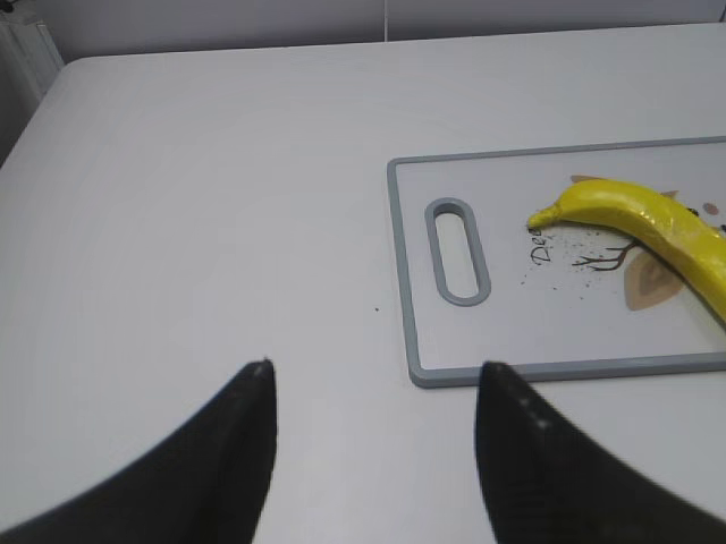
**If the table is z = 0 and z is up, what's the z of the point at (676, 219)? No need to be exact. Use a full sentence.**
Measured up from the table, the point at (676, 219) is at 0.03 metres.

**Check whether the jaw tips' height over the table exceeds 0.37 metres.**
No.

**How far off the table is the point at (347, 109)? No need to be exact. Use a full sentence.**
Relative to the table, the height of the point at (347, 109) is 0.00 metres.

